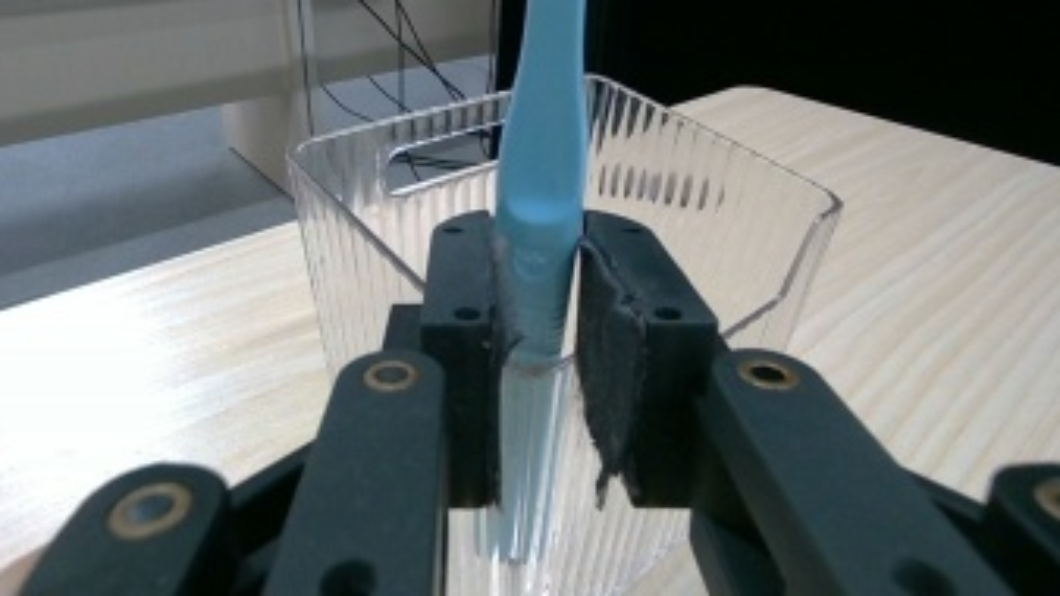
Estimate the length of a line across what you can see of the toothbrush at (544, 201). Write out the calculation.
Physical size ~ 1.1 cm
Edge pixels: (499, 198), (581, 204)
Size in pixels = sqrt((581 - 499)**2 + (204 - 198)**2) = 82 px
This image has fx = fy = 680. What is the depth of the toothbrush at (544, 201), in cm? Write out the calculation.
Distance = focal length * physical size / size in pixels = 680 * 1.1 / 82 = 9.1 cm
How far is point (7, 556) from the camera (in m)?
0.191
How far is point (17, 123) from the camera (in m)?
1.224
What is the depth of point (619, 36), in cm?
131.9
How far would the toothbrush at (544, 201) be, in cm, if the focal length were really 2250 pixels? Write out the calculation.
Distance = focal length * physical size / size in pixels = 2250 * 1.1 / 82 = 30.2 cm
